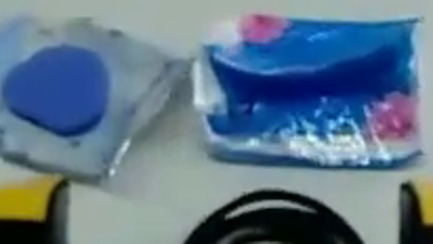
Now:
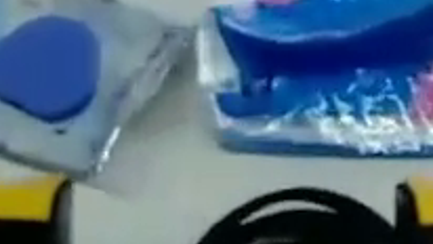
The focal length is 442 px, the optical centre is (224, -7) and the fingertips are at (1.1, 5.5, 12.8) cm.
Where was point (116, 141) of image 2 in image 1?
[126, 152]
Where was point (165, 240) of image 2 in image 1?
[162, 234]
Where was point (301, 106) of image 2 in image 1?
[276, 126]
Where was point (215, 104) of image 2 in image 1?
[206, 123]
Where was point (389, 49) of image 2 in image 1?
[349, 82]
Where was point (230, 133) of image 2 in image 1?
[218, 147]
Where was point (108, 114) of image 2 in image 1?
[118, 130]
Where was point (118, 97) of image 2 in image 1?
[128, 115]
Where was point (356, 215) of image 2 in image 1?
[318, 212]
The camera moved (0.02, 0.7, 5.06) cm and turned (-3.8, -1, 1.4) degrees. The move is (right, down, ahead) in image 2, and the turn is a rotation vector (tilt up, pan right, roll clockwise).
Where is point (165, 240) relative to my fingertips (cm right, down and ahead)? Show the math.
Same point in image 1: (162, 234)
Lens distortion: noticeable, but triangulation still works here
Without the rotation = (162, 234) rotated by (3.8, 1, -1.4) degrees = (177, 198)
Shift in y = 198 - 240 = -42 px
Pixels from centre = 198 - (-7) = 205 px
Depth = (focal length * move down - pixels from centre * move ahead) / shift = (442 * 0.7 - 205 * 5.06) / (-42) = (309.4 - 1037.3) / (-42) = -727.9 / (-42) = 17.3 cm
Right of the camera ≈ -2.7 cm
Down from the camera ≈ 11.0 cm
Offset = (right, down, depth) - fingertips = (-2.7, 11.0, 17.3) - (1.1, 5.5, 12.8) = (-3.8, 5.5, 4.5) cm
If I closed now, would that point be between the fingertips? no
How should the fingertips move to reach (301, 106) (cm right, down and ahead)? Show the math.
Same point in image 1: (276, 126)
Lens distortion: small
Without the rotation = (276, 126) rotated by (3.8, 1, -1.4) degrees = (286, 94)
Shift in x = 286 - 301 = -15 px
Pixels from centre = 286 - 224 = 62 px
Depth = (focal length * move right - pixels from centre * move ahead) / shift = (442 * 0.02 - 62 * 5.06) / (-15) = (8.84 - 313.72) / (-15) = -304.88 / (-15) = 20.3 cm
Right of the camera ≈ 3.7 cm
Down from the camera ≈ 5.4 cm
Offset = (right, down, depth) - fingertips = (3.7, 5.4, 20.3) - (1.1, 5.5, 12.8) = (2.6, -0.1, 7.5) cm
If I closed now, would that point be between the fingertips? no
